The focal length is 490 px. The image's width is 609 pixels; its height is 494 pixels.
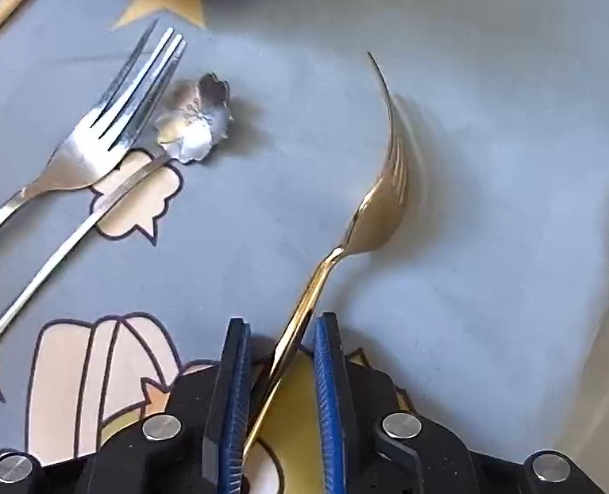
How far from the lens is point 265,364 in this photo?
127 mm

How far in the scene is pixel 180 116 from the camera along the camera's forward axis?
0.481ft

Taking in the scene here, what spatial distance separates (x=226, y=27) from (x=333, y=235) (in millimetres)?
86

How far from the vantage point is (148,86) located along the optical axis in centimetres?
14.8

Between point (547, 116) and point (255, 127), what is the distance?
99mm

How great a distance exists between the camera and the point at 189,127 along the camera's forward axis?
0.145 meters

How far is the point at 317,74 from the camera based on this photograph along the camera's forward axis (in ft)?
0.504

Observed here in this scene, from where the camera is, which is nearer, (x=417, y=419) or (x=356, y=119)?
(x=417, y=419)

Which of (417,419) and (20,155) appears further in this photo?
(20,155)

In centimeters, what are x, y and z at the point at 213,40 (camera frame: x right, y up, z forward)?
(-3.2, 7.2, 15.9)

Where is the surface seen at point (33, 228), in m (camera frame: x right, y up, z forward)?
(-0.086, 0.005, 0.138)

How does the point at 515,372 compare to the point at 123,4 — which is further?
the point at 123,4

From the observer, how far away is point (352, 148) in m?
0.146

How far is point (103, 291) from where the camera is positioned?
5.25 inches

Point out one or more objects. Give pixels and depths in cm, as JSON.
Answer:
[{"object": "gold fork", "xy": [387, 183], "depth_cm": 13.9}]

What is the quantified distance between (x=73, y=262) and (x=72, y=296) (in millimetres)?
11

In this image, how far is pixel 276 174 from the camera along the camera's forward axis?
5.65 inches

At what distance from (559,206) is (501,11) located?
80mm
